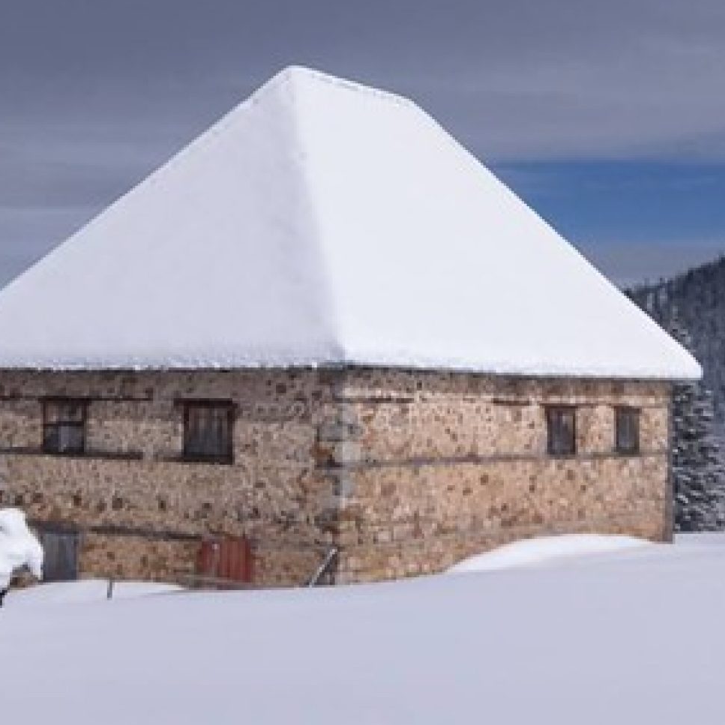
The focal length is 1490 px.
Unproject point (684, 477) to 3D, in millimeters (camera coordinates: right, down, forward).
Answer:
(8374, 3006, 38844)

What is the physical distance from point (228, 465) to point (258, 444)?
0.53 m

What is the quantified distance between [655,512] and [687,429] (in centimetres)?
1756

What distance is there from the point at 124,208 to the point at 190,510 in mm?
5238

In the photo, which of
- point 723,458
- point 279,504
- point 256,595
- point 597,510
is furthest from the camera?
point 723,458

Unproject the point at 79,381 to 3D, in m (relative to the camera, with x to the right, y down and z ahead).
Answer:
(-3.61, 0.24, 19.46)

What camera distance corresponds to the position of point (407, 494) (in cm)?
1791

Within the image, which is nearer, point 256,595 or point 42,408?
point 256,595

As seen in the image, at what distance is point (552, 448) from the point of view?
20.3 metres

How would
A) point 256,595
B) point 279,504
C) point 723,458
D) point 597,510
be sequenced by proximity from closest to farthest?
point 256,595 → point 279,504 → point 597,510 → point 723,458

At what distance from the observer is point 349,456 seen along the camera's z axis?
1717 cm

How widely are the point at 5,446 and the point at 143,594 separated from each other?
3.67m

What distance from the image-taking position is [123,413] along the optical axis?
19110mm

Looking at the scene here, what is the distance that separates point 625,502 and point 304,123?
280 inches

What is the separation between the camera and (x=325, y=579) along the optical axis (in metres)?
17.2

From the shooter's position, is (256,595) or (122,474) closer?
(256,595)

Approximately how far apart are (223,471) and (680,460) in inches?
915

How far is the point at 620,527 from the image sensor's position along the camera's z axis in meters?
21.5

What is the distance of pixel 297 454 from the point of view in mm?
17485

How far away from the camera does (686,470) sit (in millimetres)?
38886

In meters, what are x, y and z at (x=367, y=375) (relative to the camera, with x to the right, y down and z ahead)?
(0.06, 0.15, 17.34)

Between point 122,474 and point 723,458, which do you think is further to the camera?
point 723,458

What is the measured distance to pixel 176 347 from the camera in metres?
18.3
